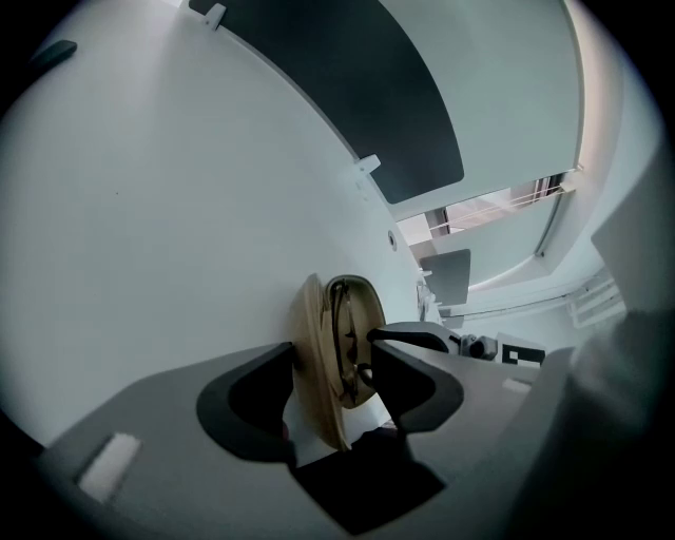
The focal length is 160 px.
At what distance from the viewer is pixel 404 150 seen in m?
0.310

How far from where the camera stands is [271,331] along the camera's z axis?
14.8 centimetres

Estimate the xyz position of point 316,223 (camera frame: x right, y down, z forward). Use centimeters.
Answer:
(-2.6, -6.8, 23.1)

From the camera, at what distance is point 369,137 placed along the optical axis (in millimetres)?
305

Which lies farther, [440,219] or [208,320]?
[440,219]

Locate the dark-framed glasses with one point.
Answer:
(341,323)

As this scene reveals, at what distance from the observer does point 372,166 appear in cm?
36.6

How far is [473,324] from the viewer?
1543 mm

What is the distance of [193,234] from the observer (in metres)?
0.108

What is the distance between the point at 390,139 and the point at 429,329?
39.2cm

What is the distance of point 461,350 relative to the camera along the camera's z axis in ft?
0.428

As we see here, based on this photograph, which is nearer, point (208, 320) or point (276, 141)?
point (208, 320)

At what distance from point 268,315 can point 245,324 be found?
25 mm

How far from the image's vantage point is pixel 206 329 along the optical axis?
0.340 feet

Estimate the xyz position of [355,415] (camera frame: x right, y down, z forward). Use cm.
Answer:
(3.4, 23.0, 19.7)

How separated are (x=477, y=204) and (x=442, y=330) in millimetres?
796

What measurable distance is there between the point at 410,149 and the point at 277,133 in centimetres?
29.6

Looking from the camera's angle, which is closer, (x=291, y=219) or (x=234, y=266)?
(x=234, y=266)
